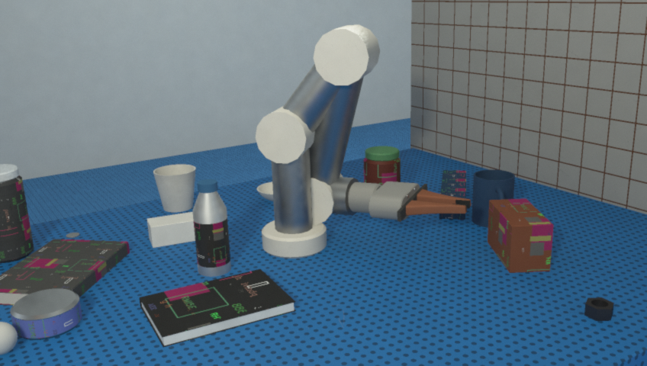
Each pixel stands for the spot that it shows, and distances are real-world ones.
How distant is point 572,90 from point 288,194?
2.075 ft

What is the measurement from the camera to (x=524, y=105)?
1.403 meters

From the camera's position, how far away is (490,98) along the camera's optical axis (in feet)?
4.854

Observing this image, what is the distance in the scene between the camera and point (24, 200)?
108.8 centimetres

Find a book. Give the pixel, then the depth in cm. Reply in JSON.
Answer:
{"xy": [214, 306], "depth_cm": 88.0}

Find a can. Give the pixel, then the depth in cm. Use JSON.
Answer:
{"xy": [46, 313], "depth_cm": 83.3}

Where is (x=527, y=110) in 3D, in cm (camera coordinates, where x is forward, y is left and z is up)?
(139.8, -43.5, 15.5)

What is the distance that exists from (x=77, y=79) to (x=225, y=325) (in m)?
3.513

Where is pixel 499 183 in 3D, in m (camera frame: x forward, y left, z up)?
(1.142, -0.306, -0.001)

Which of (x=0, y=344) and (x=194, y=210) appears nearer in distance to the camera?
(x=0, y=344)

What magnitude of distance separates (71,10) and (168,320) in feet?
11.480

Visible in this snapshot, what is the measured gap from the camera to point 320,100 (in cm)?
99.5

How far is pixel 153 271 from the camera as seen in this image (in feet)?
3.392

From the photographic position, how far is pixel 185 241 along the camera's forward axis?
3.751 feet

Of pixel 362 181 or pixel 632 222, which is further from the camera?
pixel 362 181

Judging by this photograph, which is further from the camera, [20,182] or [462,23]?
[462,23]

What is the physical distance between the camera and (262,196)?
1.383 metres

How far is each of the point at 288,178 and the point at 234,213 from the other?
0.910 feet

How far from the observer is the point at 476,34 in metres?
1.481
